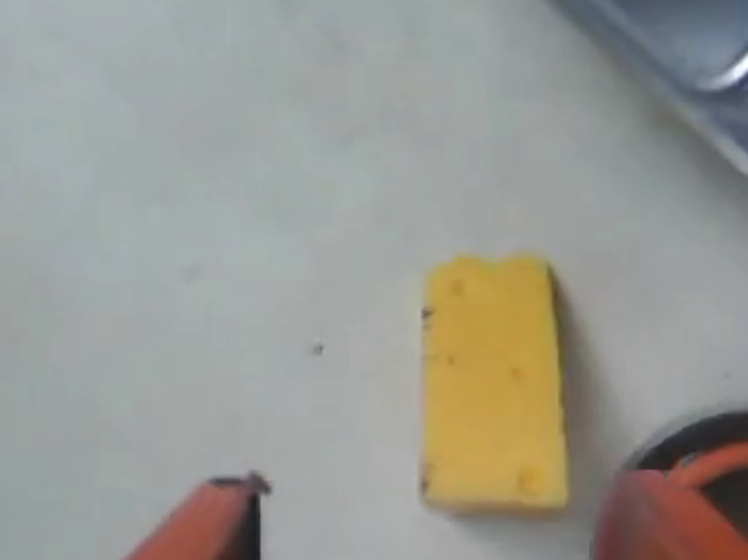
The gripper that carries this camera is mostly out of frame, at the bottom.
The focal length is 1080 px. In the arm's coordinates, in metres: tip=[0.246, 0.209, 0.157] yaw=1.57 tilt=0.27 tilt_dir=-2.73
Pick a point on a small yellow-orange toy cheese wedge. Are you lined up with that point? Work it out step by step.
Small yellow-orange toy cheese wedge: at (493, 415)
Spot straight below the gripper: (502, 336)
Error right in the image ≈ -0.001 m
Error up in the image ≈ -0.017 m
Image right, in the arm's axes = (cos(yaw), sin(yaw)) = (cos(1.57), sin(1.57)) = (0.001, 1.000)
Image up, in the arm's axes = (-sin(yaw), cos(yaw)) = (-1.000, 0.001)
Move = error right × image right + error up × image up = -0.001 × (0.001, 1.000) + (-0.017) × (-1.000, 0.001) = (0.017, -0.001) m
New position = tip + move = (0.246, 0.209) + (0.017, -0.001) = (0.263, 0.208) m
Distance to move = √(0.017² + (-0.001)²) = 0.017 m
Lined up (within 0.02 m)? 0.017 < 0.02, so yes
